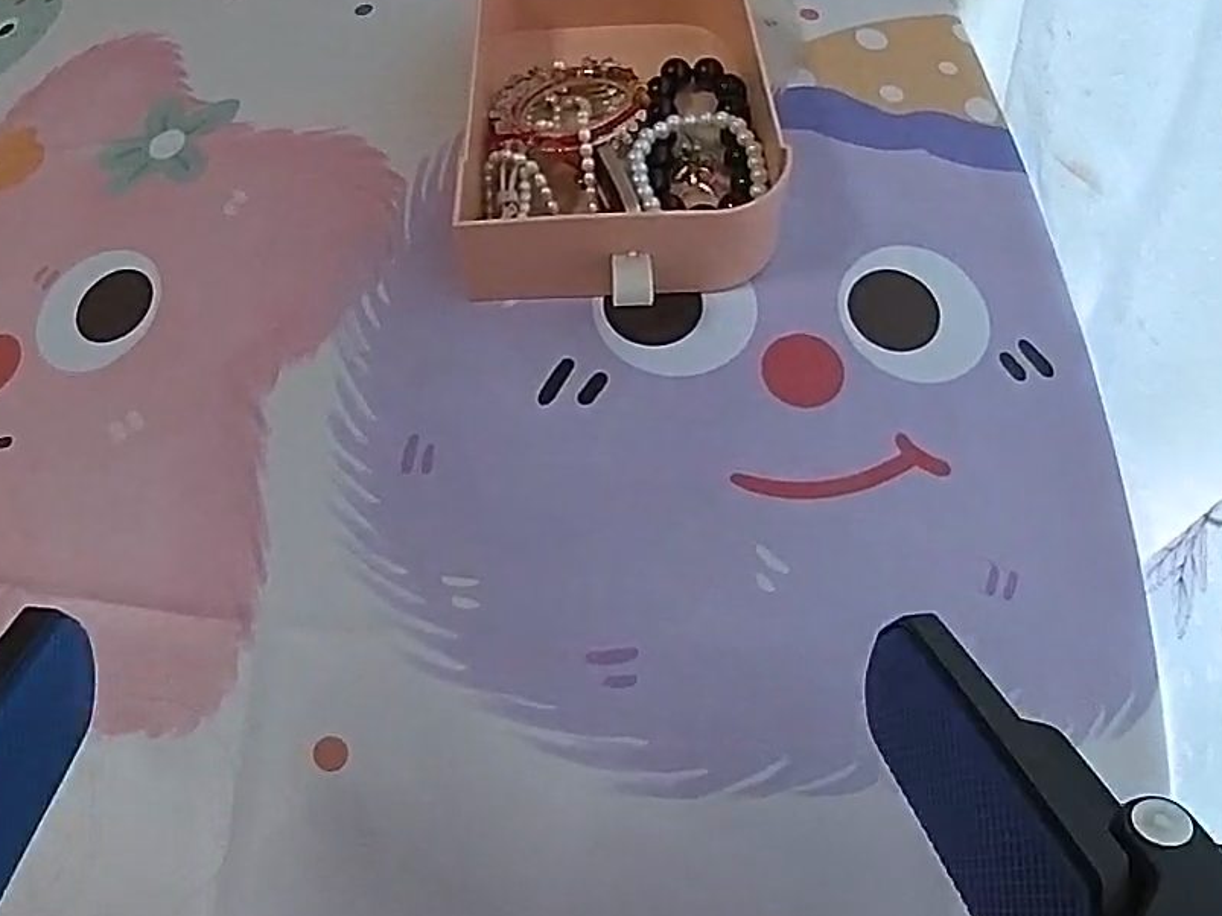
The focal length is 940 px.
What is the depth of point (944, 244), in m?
0.388
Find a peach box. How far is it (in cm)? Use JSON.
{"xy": [638, 9], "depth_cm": 46.4}
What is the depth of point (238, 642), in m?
0.340
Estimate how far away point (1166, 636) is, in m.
0.290
